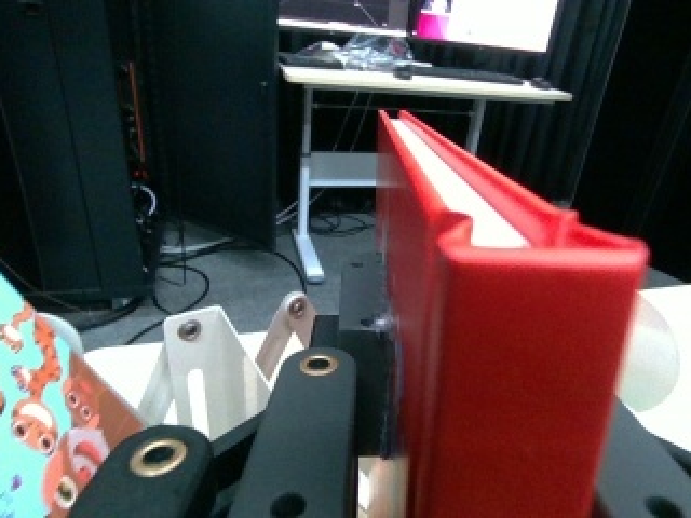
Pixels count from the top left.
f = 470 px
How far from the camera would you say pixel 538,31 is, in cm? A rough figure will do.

201 centimeters

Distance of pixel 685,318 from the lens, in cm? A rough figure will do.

52 centimeters

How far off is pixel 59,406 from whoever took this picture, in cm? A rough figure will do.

15 centimeters

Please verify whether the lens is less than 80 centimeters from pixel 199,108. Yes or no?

no

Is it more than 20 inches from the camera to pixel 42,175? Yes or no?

yes

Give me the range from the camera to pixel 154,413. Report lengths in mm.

206 millimeters

